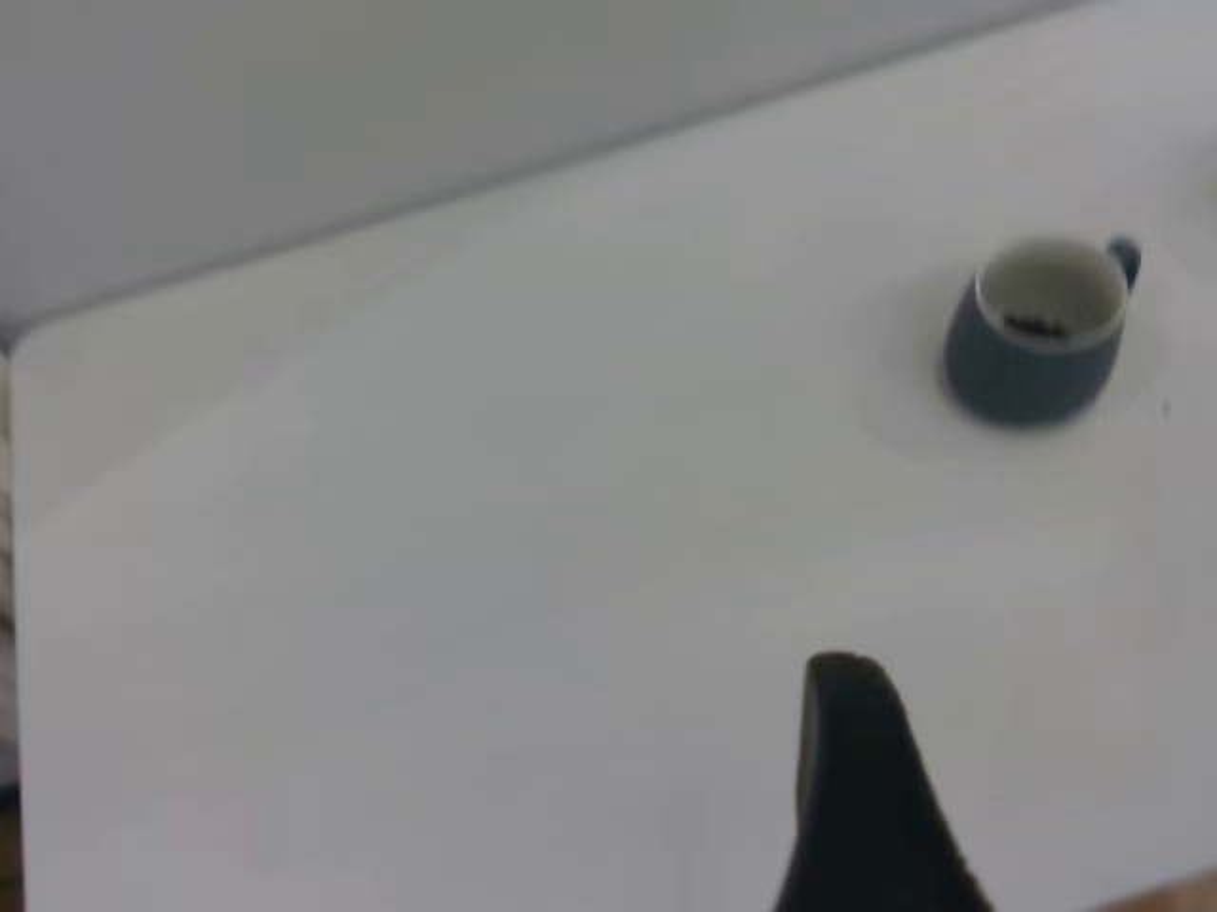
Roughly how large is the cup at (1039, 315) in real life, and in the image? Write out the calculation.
Real span ≈ 10.5 cm
Edges: (1012, 423), (1059, 241)
Span in the image = √((1059 - 1012)² + (423 - 241)²) = 188 px
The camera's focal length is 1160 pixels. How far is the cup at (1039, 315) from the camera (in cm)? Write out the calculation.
Depth = focal length × real span / span in the image = 1160 × 10.5 / 188 = 64.8 cm
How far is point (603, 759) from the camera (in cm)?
61.5
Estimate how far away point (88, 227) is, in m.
0.74
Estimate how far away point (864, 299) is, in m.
0.74
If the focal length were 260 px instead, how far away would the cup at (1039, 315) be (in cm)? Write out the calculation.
Depth = focal length × real span / span in the image = 260 × 10.5 / 188 = 14.5 cm
